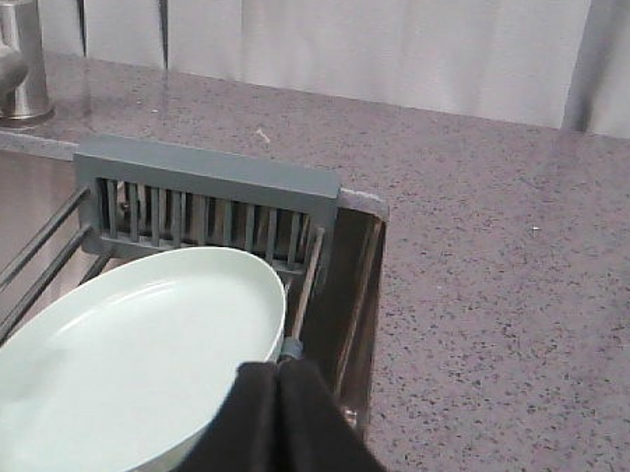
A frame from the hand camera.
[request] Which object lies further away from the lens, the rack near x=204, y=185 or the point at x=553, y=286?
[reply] the rack near x=204, y=185
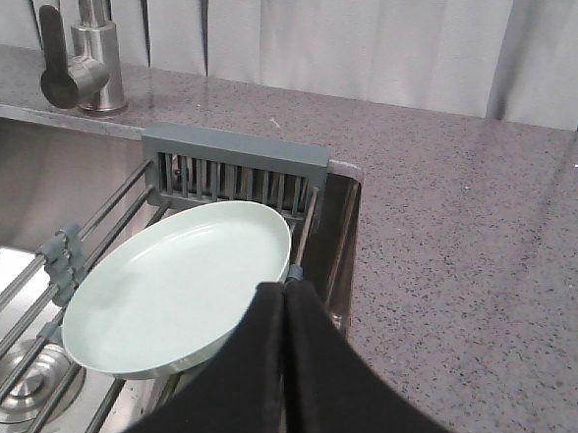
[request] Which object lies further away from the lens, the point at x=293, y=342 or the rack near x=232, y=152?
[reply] the rack near x=232, y=152
